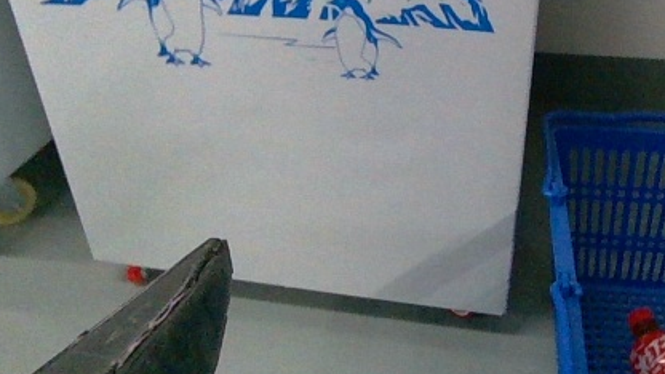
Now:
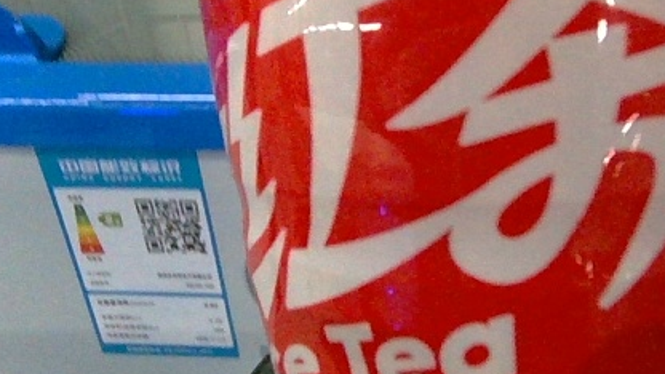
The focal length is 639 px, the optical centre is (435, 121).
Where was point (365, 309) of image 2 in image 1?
moved
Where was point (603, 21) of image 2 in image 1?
out of view
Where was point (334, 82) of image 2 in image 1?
out of view
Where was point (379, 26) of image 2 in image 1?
out of view
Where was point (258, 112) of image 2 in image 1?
out of view
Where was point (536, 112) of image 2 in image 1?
out of view
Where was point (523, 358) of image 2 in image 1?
out of view
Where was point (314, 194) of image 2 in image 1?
out of view
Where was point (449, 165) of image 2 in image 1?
out of view
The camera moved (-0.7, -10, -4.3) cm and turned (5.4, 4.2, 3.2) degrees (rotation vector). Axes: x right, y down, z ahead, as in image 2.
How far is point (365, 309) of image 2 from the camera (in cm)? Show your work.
Same point in image 1: it moved, so can't triangulate
Depth by eye ≈ 6.2 cm
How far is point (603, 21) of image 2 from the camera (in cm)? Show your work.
Same point in image 1: out of view, so can't triangulate
Depth by eye ≈ 5.6 cm
